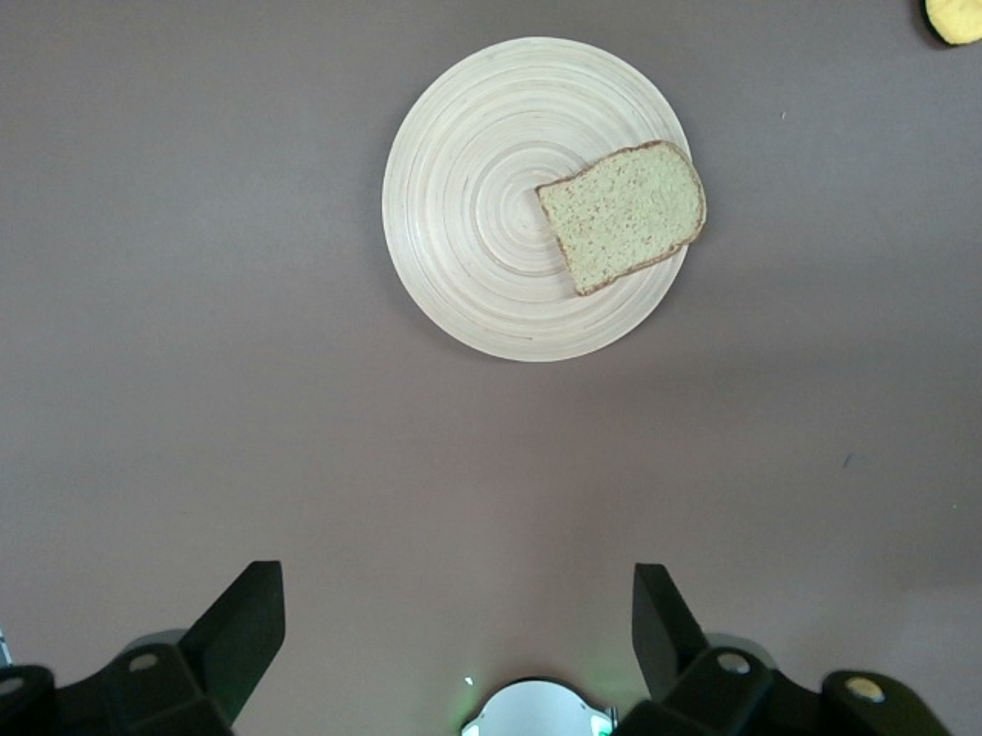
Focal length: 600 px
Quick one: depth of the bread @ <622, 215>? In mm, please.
569

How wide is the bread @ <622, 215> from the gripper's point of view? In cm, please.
14.2

